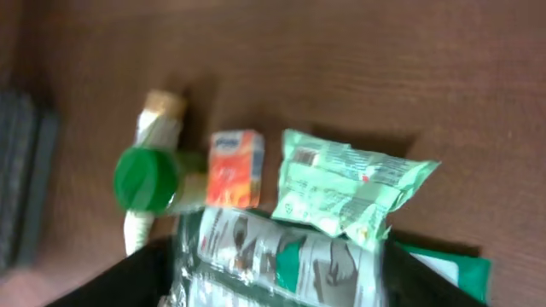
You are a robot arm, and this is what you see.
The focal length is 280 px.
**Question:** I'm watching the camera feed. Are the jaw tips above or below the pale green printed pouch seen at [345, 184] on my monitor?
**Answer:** In the 2D image, the jaw tips are below the pale green printed pouch seen at [345, 184].

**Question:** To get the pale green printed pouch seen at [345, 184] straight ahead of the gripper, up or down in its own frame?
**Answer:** Move down.

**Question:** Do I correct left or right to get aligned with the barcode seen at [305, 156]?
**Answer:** Right, that's it.

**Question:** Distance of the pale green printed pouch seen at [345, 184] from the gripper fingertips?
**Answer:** Roughly 13.5 cm.

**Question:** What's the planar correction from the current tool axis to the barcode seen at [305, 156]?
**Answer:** Go 2.9 cm right and 3.0 cm down.

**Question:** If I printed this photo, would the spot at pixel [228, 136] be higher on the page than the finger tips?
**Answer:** Yes.

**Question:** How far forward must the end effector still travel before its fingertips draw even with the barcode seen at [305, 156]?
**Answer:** 14.3 cm or so.

